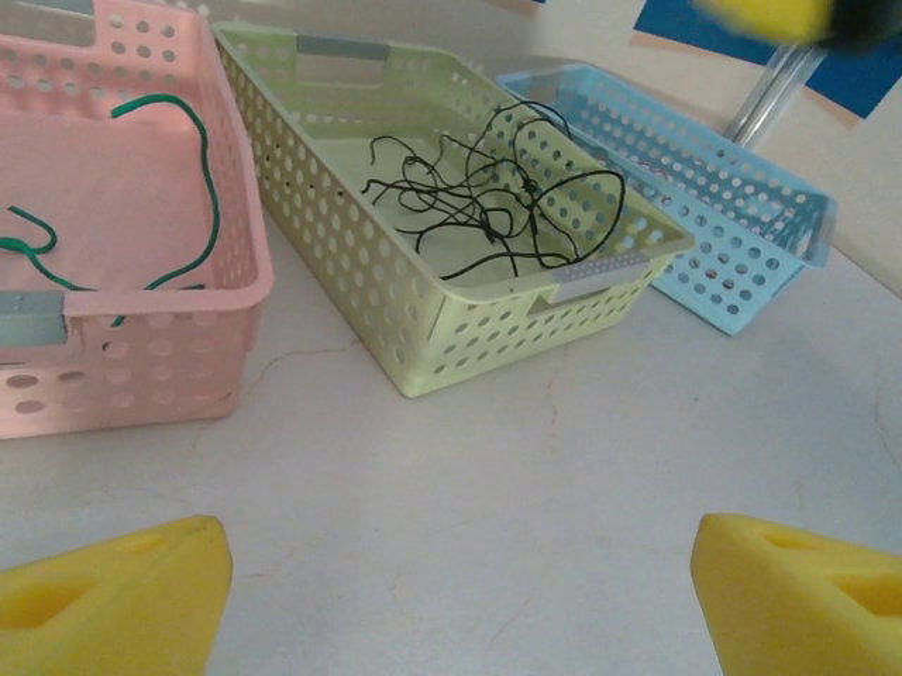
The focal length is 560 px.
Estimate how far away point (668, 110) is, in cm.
56.9
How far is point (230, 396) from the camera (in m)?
0.239
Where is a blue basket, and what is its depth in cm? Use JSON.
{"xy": [705, 211], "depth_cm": 40.6}
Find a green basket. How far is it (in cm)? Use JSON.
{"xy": [423, 310], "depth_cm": 25.0}
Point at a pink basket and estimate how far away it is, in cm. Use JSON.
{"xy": [155, 352], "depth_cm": 20.0}
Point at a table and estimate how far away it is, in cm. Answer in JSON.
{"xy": [564, 465], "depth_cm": 29.3}
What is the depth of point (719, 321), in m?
0.439
